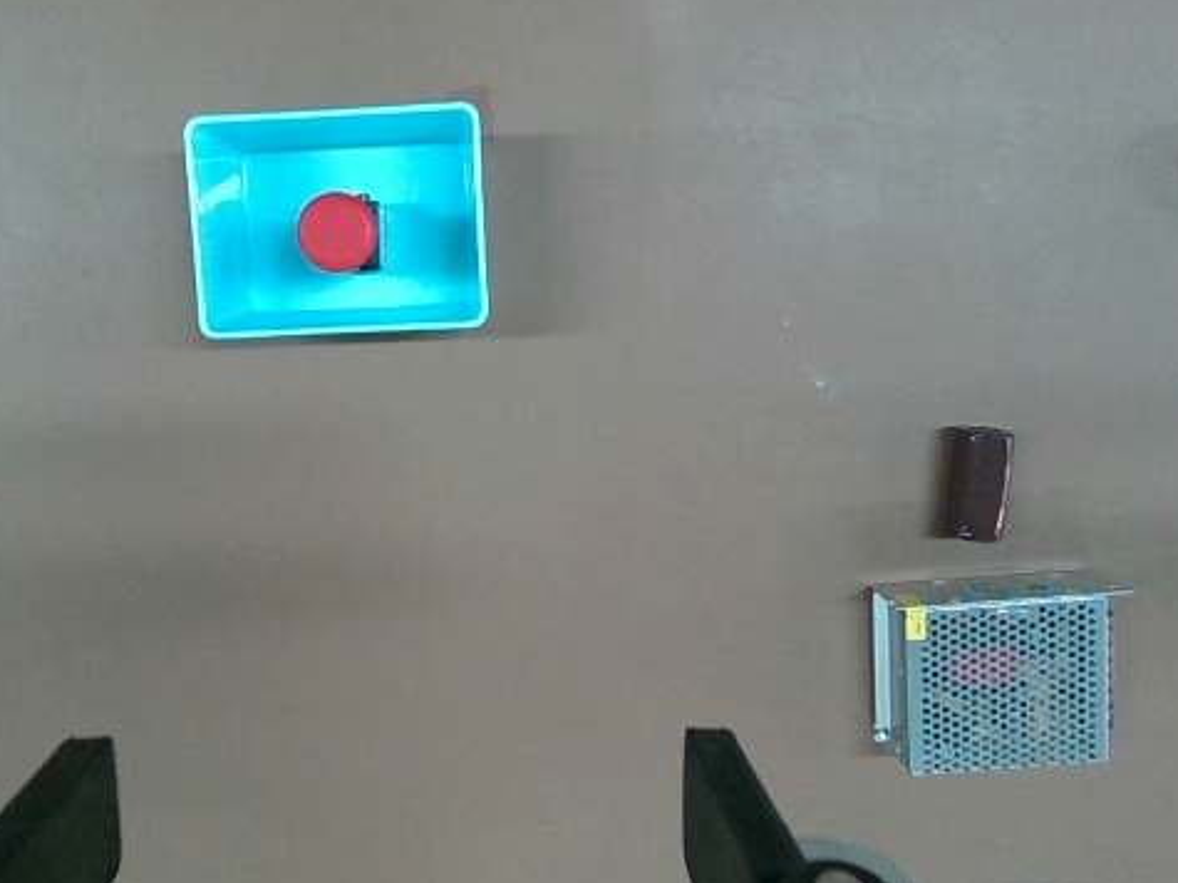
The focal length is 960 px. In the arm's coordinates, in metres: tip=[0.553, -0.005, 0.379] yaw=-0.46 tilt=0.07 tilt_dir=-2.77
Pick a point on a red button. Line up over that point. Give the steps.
Red button: at (336, 221)
Going straight down, the gripper lands at: (480, 407)
Gap right in the picture ≈ -0.064 m
Gap up in the picture ≈ 0.103 m
Picture right, in the arm's axes = (cos(yaw), sin(yaw)) = (cos(-0.46), sin(-0.46)) = (0.896, -0.444)
Picture up, in the arm's axes = (-sin(yaw), cos(yaw)) = (0.444, 0.896)
Move = gap right × picture right + gap up × picture up = -0.064 × (0.896, -0.444) + 0.103 × (0.444, 0.896) = (-0.012, 0.121) m
Goal = tip + move = (0.553, -0.005) + (-0.012, 0.121) = (0.541, 0.116) m
Length of the move = √((-0.012)² + 0.121²) = 0.122 m
Lined up before moving (within 0.02 m)? 0.122 ≥ 0.02, so no
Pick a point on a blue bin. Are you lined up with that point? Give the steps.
Blue bin: at (400, 157)
Going straight down, the gripper lands at: (480, 407)
Gap right in the picture ≈ -0.042 m
Gap up in the picture ≈ 0.140 m
Picture right, in the arm's axes = (cos(yaw), sin(yaw)) = (cos(-0.46), sin(-0.46)) = (0.896, -0.444)
Picture up, in the arm's axes = (-sin(yaw), cos(yaw)) = (0.444, 0.896)
Move = gap right × picture right + gap up × picture up = -0.042 × (0.896, -0.444) + 0.140 × (0.444, 0.896) = (0.025, 0.144) m
Goal = tip + move = (0.553, -0.005) + (0.025, 0.144) = (0.578, 0.139) m
Length of the move = √(0.025² + 0.144²) = 0.146 m
Lined up (within 0.02 m)? 0.146 ≥ 0.02, so no
